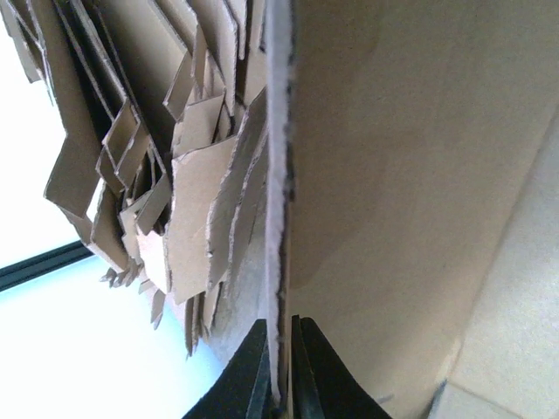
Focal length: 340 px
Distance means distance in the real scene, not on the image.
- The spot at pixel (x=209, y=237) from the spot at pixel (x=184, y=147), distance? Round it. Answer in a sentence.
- The distance is about 0.07 m.
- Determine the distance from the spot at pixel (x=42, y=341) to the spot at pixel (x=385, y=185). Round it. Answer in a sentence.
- I get 0.66 m.
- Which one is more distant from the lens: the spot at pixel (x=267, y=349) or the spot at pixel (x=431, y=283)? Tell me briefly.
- Farther: the spot at pixel (x=431, y=283)
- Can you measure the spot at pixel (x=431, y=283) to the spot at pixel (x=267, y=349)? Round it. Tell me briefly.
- Just about 0.13 m.
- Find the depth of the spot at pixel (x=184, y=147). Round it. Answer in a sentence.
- It's roughly 0.24 m from the lens.
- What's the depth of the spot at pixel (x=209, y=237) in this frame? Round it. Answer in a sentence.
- I'd say 0.22 m.
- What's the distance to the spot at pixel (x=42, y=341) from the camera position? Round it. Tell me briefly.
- Estimated at 0.57 m.
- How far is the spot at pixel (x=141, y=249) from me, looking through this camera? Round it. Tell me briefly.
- About 0.30 m.
